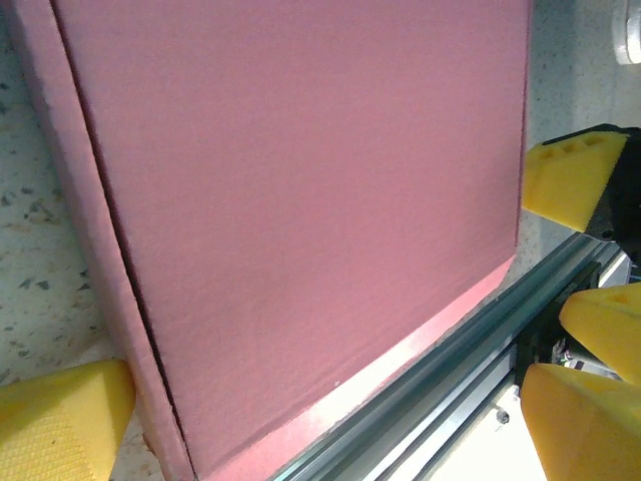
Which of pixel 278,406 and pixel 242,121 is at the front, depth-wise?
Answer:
pixel 242,121
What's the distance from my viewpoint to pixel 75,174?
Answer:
7.5 centimetres
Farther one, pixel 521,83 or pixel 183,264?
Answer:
pixel 521,83
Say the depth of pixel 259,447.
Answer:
11.9 centimetres
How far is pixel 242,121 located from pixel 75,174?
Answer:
3.7 centimetres
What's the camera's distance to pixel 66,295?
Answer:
9.9 centimetres
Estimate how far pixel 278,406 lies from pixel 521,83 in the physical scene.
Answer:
17.8 centimetres
